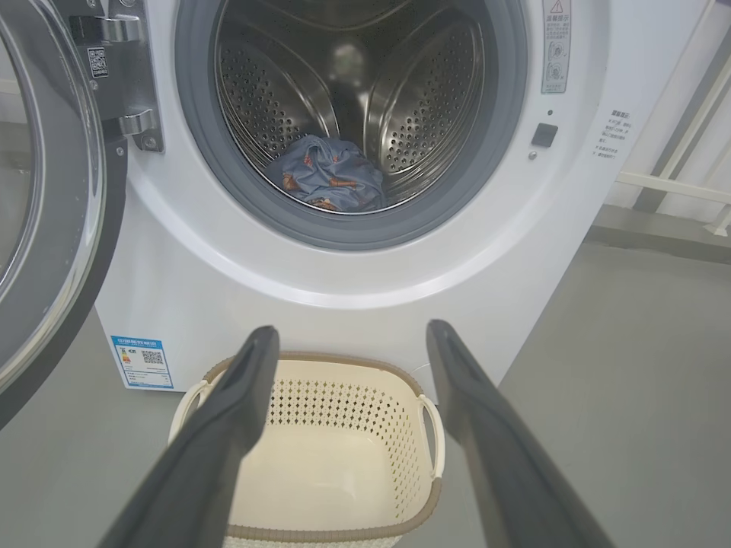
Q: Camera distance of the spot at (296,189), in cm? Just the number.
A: 53.8
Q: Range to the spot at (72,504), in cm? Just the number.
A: 43.8
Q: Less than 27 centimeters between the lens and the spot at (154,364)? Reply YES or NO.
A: NO
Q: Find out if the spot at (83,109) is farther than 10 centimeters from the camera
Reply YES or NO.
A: YES
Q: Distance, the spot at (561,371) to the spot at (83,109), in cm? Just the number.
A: 83.8
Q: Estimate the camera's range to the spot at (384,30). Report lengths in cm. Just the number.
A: 56.7
